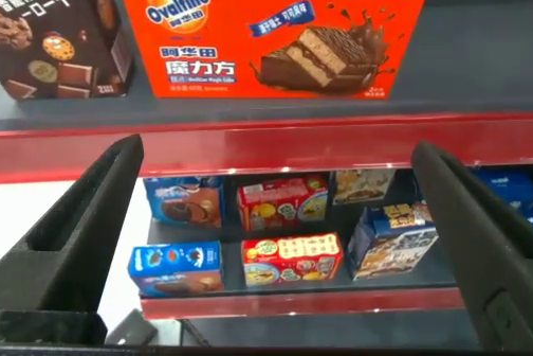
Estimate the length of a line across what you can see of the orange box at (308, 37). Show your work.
Physical size ≈ 15.4 cm
Edges: (136, 37), (409, 37)
Apparent size = 409 - 136 = 273 px
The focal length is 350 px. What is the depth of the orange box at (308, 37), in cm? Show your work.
Distance from the camera = focal length * physical size / apparent size = 350 * 15.4 / 273 = 19.7 cm
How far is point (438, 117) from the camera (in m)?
0.221
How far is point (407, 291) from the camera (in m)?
0.499
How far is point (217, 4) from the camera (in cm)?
18.4
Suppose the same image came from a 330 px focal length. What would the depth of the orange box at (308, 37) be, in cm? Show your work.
Distance from the camera = focal length * physical size / apparent size = 330 * 15.4 / 273 = 18.6 cm
